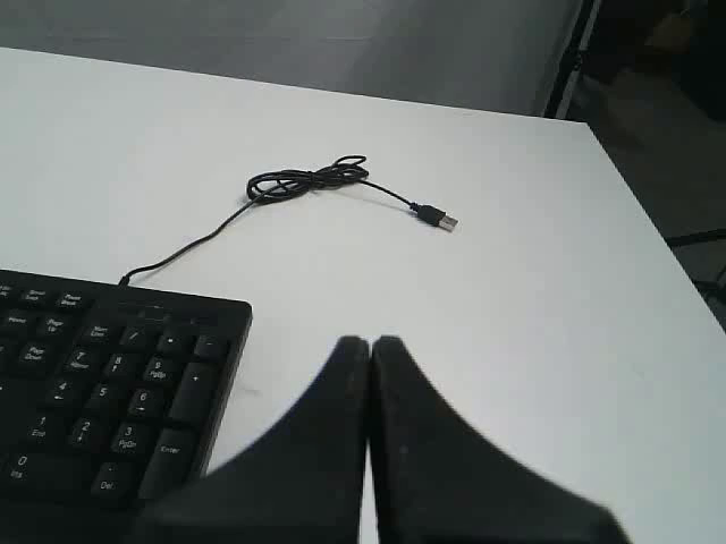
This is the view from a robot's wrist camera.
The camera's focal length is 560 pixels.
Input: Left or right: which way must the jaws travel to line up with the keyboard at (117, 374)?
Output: left
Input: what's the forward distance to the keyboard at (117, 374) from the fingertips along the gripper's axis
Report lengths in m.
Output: 0.135
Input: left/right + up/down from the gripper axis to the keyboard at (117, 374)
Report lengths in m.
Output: left: 0.119, down: 0.079
